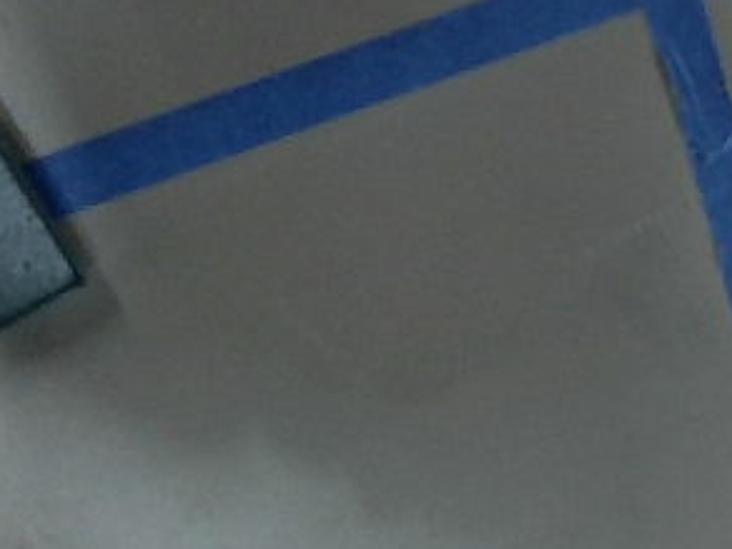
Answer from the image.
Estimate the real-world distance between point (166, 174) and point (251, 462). 2.0 in
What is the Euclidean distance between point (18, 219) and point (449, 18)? 2.8 in
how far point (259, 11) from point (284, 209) 1.2 in
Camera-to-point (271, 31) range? 7.0 in
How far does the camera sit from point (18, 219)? 6.7 in
